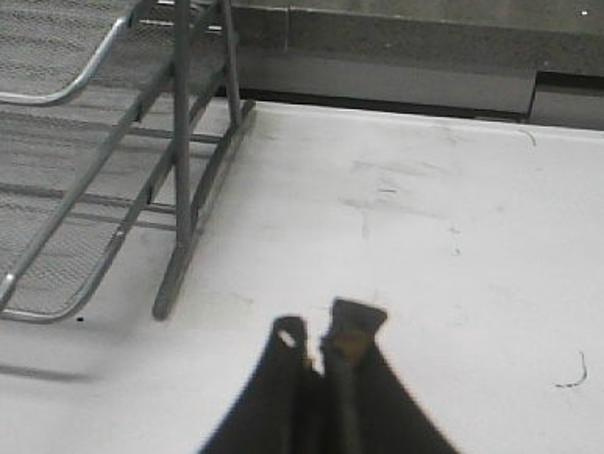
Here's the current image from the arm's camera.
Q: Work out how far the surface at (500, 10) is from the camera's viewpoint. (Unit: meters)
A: Around 0.664 meters
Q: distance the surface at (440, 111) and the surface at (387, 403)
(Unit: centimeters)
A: Around 64.1 centimeters
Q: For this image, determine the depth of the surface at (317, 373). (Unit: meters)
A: Around 0.096 meters
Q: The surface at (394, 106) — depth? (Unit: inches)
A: Around 27.9 inches
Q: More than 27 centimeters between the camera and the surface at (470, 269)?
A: Yes
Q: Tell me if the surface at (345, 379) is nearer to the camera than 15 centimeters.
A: Yes
